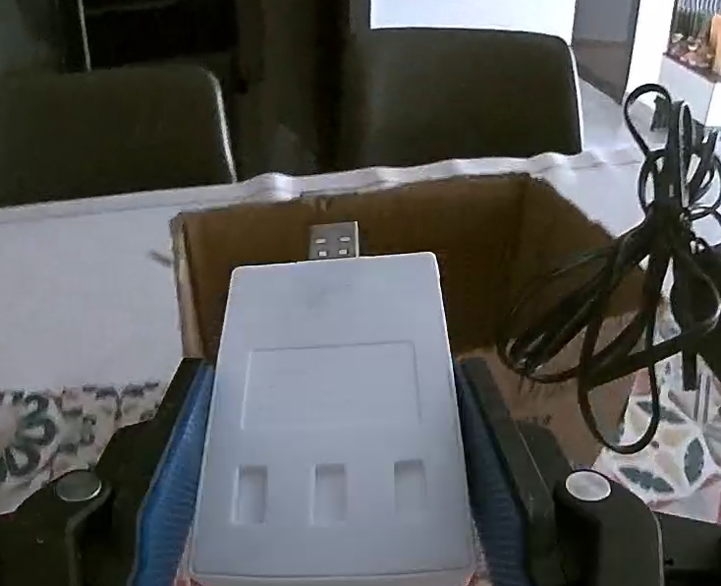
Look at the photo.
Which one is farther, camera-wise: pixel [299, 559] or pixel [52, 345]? pixel [52, 345]
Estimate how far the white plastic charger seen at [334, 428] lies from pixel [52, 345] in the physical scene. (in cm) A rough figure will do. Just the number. 43
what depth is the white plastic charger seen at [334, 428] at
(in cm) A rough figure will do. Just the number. 11
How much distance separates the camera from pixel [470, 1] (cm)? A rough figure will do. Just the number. 141
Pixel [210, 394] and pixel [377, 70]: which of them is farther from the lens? pixel [377, 70]
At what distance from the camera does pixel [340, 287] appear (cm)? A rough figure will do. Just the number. 13
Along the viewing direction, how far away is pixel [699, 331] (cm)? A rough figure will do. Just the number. 12
